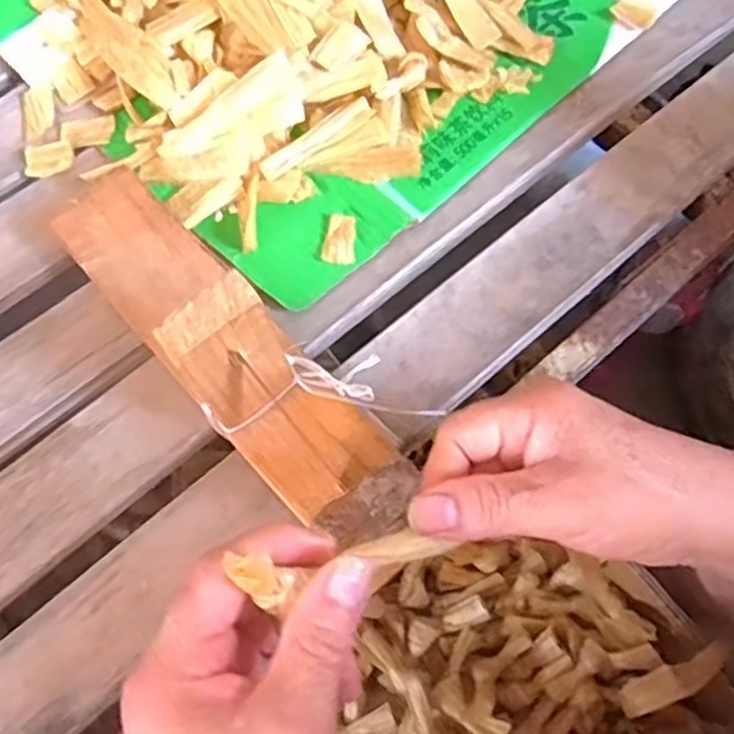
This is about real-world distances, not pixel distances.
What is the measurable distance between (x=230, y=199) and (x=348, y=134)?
82 millimetres

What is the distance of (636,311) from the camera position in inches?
17.15

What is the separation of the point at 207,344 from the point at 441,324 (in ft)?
0.569

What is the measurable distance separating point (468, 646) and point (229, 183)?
1.090ft

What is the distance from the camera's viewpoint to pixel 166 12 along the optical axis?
474 millimetres

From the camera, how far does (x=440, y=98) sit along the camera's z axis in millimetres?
476

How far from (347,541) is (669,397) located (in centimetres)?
53.6

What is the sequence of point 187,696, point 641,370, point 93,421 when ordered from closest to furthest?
1. point 187,696
2. point 93,421
3. point 641,370

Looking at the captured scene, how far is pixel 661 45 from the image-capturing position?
505 millimetres

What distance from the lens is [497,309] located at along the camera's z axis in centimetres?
43.6

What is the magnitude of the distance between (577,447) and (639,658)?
10.89 inches

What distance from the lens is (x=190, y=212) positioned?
17.40 inches

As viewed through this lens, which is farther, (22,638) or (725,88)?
(725,88)

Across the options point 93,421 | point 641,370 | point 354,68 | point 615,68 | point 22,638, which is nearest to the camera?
point 22,638

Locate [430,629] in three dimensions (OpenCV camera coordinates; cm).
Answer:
(4.2, 17.4, 49.2)

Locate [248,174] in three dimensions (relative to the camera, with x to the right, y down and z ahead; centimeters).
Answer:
(-7.0, -11.5, 44.2)

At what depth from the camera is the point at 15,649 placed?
1.198 feet

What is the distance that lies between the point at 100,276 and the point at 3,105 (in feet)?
0.533

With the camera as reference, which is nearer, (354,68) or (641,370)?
(354,68)

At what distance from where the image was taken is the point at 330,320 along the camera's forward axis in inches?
16.79

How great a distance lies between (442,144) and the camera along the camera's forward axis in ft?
1.519

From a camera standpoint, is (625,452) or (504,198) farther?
(504,198)

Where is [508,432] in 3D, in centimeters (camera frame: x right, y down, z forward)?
(5.5, 2.6, 28.9)
